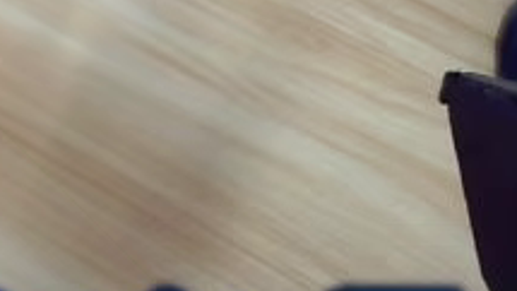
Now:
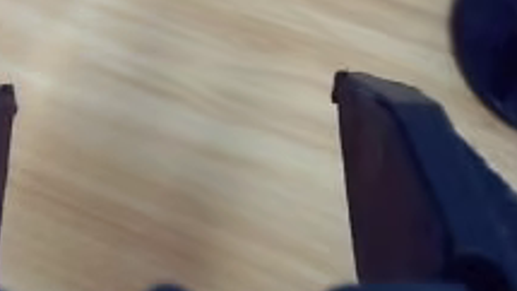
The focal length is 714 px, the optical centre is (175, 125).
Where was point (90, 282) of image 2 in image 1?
[108, 264]
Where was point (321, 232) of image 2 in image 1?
[337, 236]
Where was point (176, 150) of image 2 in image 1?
[204, 137]
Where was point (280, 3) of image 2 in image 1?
out of view
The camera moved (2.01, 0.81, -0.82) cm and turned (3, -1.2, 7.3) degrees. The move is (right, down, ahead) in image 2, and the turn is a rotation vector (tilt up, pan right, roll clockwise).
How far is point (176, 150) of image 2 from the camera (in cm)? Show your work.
In image 1: (204, 137)
Lens distortion: small
With the camera's turn undone = (204, 137) rotated by (-3, 1.2, -7.3) degrees = (223, 170)
Shift in x = 223 − 176 = 47 px
Pixels from centre = 223 − 175 = 48 px
Depth = (focal length × move right − pixels from centre × move ahead) ÷ shift = (714 × 2.01 − 48 × (-0.82)) ÷ 47 = (1435.14 − (-39.36)) ÷ 47 = 1474.5 ÷ 47 = 31.4 cm
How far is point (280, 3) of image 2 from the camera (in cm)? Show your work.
In image 1: out of view, so can't triangulate
Depth ≈ 34.0 cm
